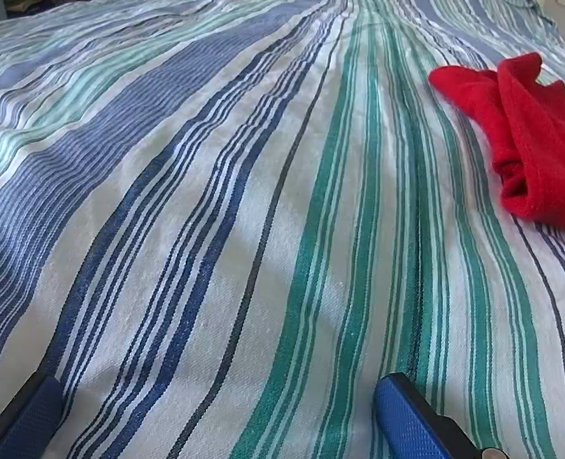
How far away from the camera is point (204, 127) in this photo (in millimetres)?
190

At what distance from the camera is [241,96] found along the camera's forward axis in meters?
0.225

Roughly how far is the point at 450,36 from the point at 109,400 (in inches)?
25.57

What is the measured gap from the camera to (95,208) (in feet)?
0.446

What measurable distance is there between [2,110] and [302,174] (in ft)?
0.810

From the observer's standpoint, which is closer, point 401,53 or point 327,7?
point 401,53

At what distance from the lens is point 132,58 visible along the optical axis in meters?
0.297

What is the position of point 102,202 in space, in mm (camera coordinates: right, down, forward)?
(-72, -12, 139)

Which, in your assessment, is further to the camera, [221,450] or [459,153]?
[459,153]

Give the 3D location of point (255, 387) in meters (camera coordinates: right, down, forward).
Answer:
(-0.006, 0.040, 0.089)

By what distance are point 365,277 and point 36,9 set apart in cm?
212.7

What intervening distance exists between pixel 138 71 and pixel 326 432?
28.3cm

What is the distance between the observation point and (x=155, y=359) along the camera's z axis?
0.092 metres

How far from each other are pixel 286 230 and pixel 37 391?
0.095 m

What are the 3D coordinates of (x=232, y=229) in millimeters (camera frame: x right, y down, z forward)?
(-18, 0, 132)

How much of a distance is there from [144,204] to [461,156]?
166mm

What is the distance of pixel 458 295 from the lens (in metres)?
0.119

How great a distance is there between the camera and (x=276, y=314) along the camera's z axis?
0.350ft

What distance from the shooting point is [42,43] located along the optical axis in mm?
413

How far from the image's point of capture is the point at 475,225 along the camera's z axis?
0.491ft

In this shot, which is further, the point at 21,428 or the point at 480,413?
the point at 480,413

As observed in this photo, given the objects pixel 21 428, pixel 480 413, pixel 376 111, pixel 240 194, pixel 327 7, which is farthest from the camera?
pixel 327 7

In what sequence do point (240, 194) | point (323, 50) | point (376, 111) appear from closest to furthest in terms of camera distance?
point (240, 194) < point (376, 111) < point (323, 50)
